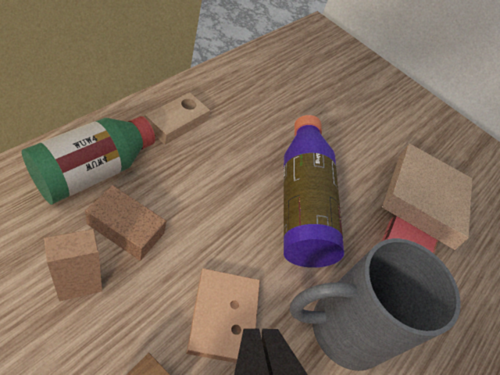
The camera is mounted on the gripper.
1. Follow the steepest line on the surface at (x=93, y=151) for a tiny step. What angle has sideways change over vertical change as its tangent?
roughly 58°
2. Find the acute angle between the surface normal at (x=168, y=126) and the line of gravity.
roughly 0°
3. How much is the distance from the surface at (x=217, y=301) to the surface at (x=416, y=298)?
roughly 0.16 m
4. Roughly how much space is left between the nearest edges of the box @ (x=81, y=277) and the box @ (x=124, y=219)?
roughly 0.03 m
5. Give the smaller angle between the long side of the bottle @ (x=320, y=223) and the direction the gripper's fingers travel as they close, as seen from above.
roughly 86°
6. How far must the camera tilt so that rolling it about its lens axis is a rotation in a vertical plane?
roughly 52°
